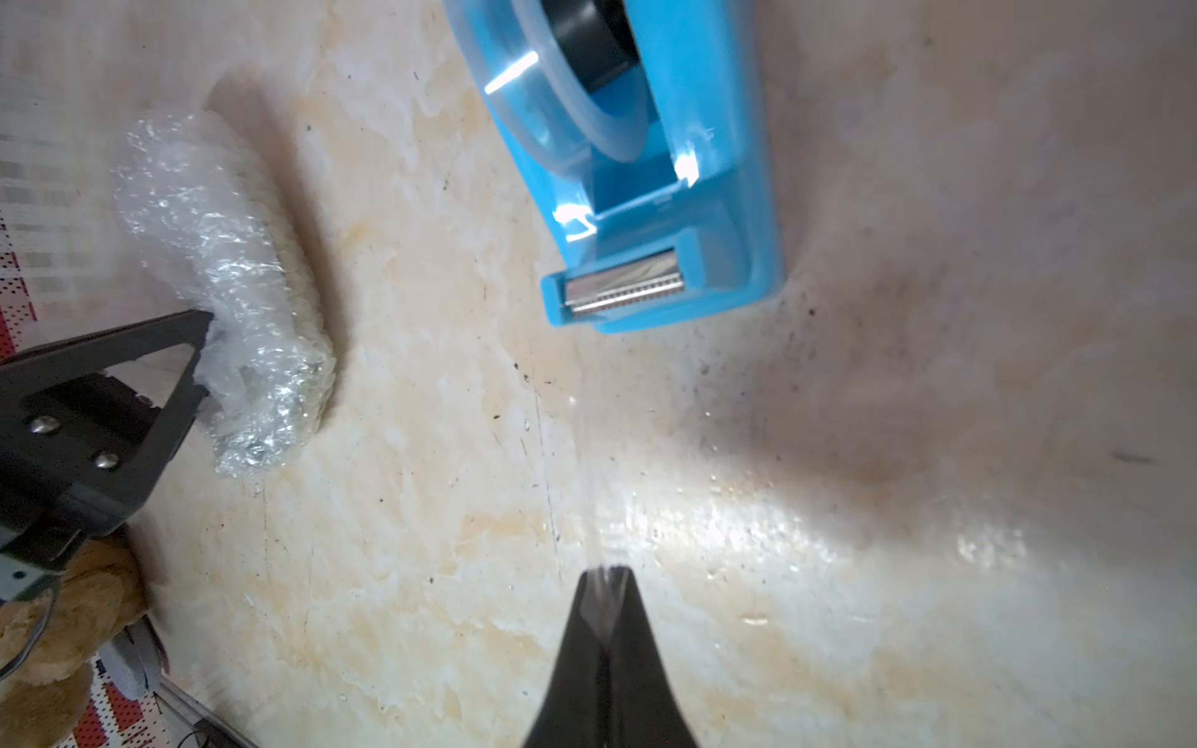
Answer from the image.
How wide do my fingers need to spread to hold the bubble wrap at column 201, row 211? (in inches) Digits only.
2
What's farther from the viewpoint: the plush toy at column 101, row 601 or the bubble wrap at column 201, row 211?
plush toy
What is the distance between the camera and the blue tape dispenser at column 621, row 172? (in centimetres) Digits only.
10
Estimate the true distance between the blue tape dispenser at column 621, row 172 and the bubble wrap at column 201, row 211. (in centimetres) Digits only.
18
